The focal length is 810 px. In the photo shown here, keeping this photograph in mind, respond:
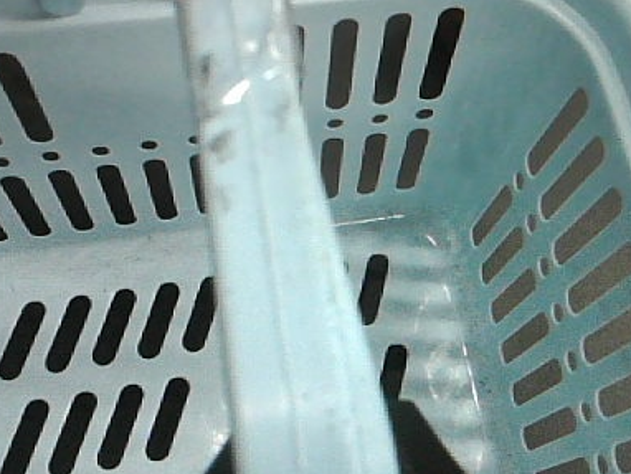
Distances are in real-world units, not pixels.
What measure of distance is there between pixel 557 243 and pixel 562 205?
1.4 cm

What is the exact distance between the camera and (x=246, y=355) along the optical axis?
0.086 metres

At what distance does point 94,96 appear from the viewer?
251 mm

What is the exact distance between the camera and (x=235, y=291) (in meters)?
0.090

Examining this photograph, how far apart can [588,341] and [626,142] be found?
70 millimetres

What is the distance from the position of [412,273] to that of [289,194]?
269 millimetres

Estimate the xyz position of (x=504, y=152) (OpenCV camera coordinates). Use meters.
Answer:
(0.066, -0.030, 0.289)

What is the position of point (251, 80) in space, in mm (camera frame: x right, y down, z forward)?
(-8, -19, 98)

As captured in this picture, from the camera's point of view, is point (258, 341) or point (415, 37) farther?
point (415, 37)

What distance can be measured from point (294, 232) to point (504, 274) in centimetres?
24.3

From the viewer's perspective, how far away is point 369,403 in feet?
0.288

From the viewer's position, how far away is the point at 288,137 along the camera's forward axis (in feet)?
0.316

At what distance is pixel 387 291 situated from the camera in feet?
1.167

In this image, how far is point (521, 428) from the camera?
316 millimetres

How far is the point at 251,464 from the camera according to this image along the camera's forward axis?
0.082 meters

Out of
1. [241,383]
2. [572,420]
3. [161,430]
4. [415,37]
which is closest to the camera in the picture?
[241,383]

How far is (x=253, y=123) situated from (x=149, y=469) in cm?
25.4

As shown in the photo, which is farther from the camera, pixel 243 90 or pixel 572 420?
pixel 572 420

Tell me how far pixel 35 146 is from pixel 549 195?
170 mm

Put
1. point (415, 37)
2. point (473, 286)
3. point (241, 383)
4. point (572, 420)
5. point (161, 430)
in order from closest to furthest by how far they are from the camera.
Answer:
point (241, 383) → point (415, 37) → point (572, 420) → point (161, 430) → point (473, 286)

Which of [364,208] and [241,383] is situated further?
[364,208]

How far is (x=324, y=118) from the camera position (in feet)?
0.929

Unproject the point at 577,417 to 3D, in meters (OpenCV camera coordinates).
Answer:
(0.087, 0.060, 0.271)
